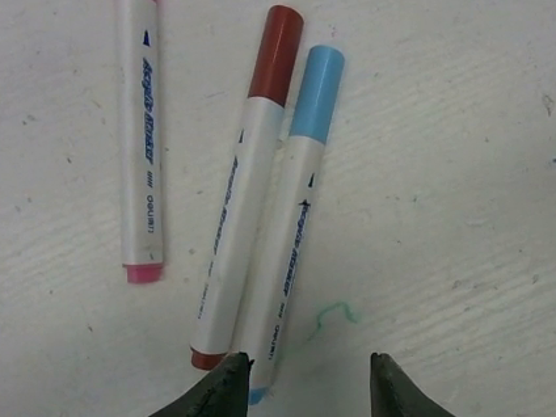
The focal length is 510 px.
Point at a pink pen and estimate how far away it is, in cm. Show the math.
Position in the image: (138, 129)
Edges: (119, 121), (160, 120)
Span in the image = sqrt((160 - 119)^2 + (121 - 120)^2) = 41 px
Real span: about 1.3 cm
Distance from the camera = focal length * real span / span in the image = 510 * 1.3 / 41 = 16.2 cm
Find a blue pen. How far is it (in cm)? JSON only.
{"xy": [295, 214], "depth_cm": 17.3}
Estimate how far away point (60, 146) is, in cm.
17.1
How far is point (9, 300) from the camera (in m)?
0.174
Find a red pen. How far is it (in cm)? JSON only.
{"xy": [239, 214], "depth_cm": 16.9}
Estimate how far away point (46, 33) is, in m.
0.167
